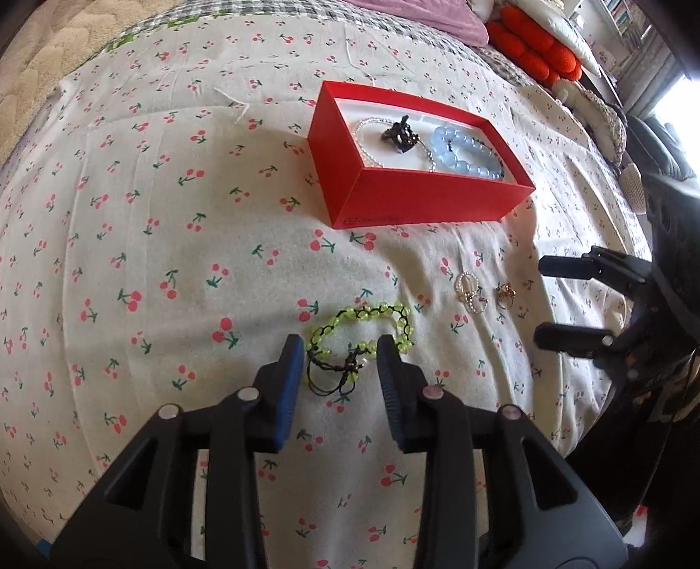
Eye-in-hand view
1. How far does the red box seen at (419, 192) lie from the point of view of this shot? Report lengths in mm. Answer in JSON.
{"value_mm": 153}
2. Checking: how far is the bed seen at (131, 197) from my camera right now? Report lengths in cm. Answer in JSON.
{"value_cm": 13.9}
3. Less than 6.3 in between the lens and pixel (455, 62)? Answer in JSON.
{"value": false}
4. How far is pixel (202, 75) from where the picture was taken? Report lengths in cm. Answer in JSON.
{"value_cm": 17.4}
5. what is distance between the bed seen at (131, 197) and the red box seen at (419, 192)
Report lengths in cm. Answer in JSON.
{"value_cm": 19.3}
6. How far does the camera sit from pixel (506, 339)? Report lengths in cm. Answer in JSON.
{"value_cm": 18.0}
